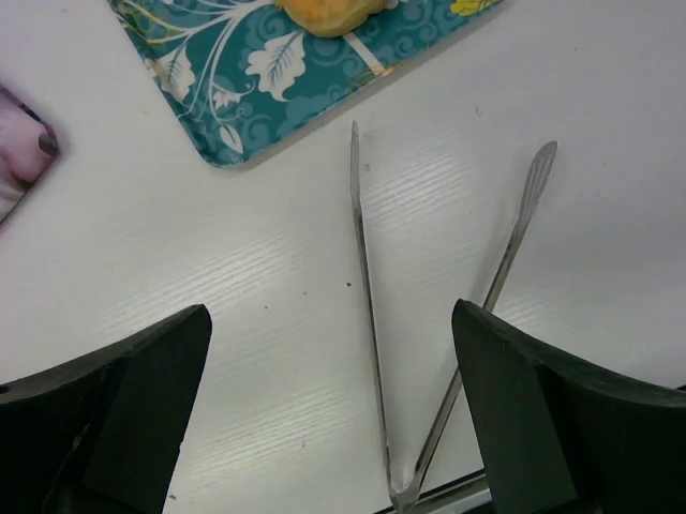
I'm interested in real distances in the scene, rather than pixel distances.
1. What distance separates point (563, 44) from point (387, 417)? No need to be exact. Tell me briefly.
Close to 30 cm.
2. Range to point (42, 92)? No need to be exact. Tell me briefly.
33 cm.
3. I want to know how far point (583, 390) is from the camera. No need to be exact. Tell me briefly.
I'd say 7 cm.
